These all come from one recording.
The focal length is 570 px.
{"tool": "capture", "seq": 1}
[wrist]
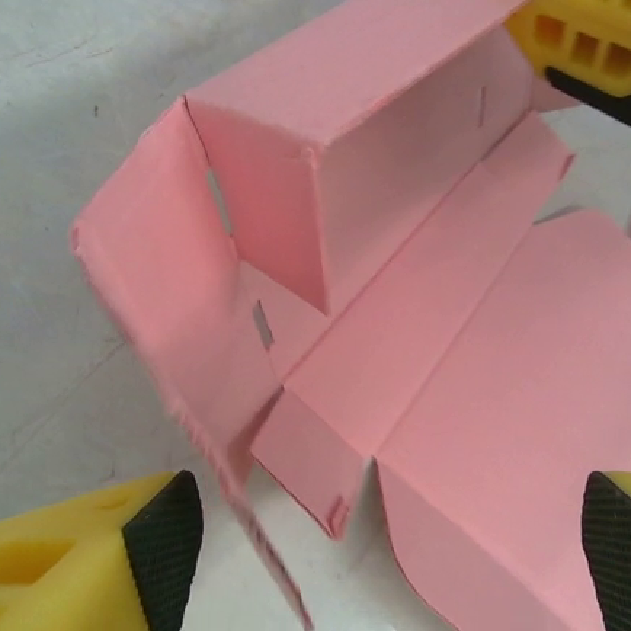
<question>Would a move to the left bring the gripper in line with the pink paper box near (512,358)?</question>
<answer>No.</answer>
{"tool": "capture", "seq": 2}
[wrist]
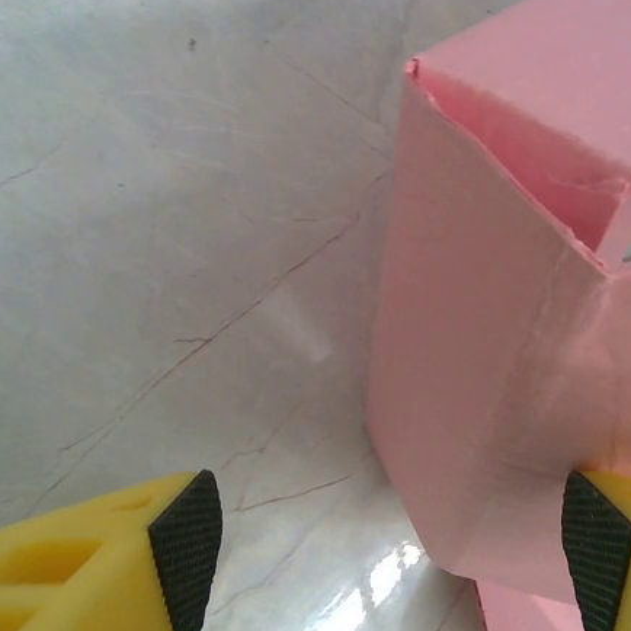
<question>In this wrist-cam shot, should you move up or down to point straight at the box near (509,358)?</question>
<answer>Up.</answer>
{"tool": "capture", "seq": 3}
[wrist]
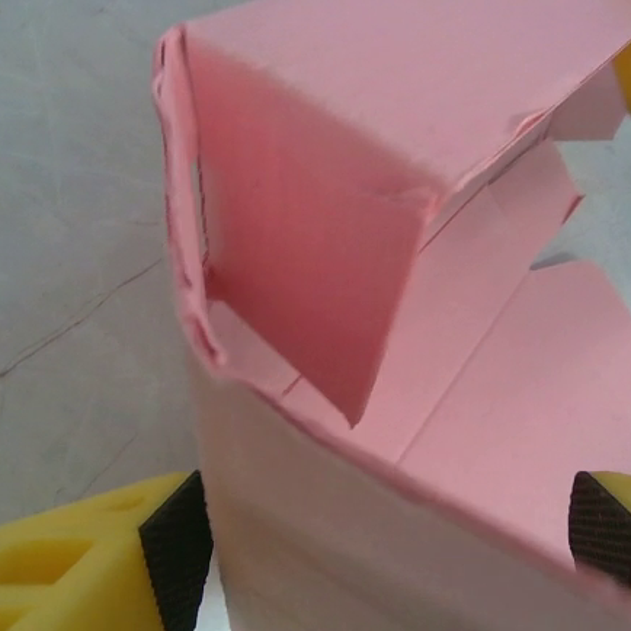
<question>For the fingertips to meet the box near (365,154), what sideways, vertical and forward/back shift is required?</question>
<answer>Left: 0.1 inches, then up: 2.3 inches, then back: 0.4 inches.</answer>
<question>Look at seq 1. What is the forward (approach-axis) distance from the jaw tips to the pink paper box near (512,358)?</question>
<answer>5.3 inches.</answer>
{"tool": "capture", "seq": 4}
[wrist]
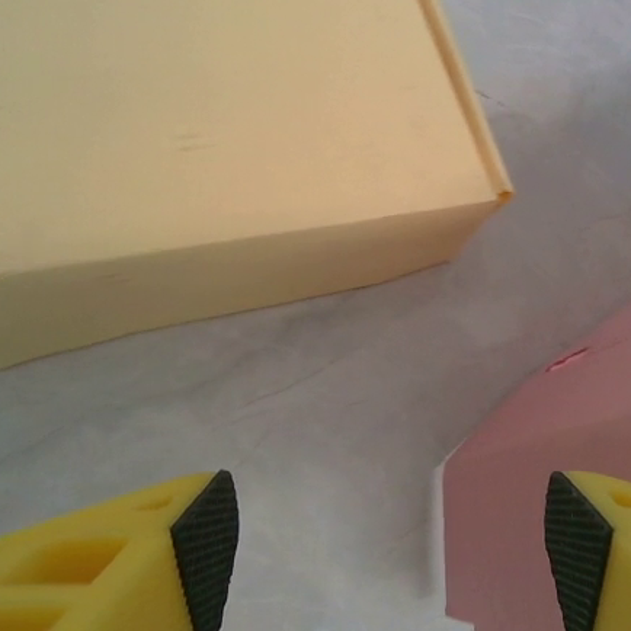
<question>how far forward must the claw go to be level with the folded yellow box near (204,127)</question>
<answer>3.1 inches.</answer>
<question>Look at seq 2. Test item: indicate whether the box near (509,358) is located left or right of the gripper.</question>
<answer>Right.</answer>
